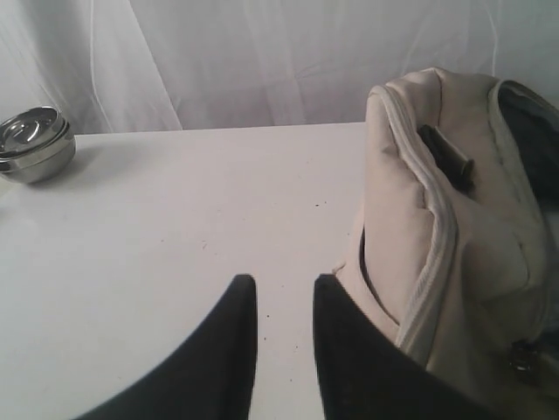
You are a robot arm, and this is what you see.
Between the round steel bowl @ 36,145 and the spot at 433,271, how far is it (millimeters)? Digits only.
674
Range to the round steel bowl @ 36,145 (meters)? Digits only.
0.679
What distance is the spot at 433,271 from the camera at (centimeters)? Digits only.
18.3
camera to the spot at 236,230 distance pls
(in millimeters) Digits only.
533
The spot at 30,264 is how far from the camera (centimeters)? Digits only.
54.6
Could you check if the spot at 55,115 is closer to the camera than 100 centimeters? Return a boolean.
True
